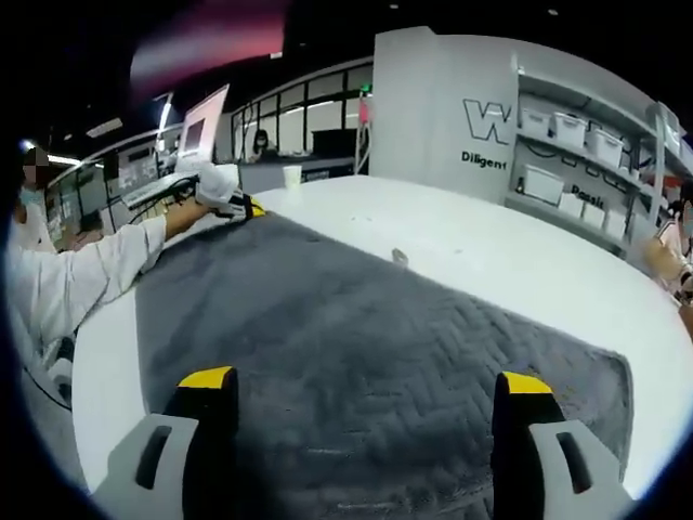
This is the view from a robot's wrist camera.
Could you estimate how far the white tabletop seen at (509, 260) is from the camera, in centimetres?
I'd estimate 34.9 cm.

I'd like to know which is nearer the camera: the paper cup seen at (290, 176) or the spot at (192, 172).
The spot at (192, 172), it seems.

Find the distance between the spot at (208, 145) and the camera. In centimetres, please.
Roughly 44.5 cm.

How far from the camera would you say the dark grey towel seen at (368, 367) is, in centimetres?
About 16.9 cm.

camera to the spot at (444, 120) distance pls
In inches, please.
That's 80.7 in.

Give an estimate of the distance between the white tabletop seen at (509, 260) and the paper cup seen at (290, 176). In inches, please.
It comes to 28.6 in.

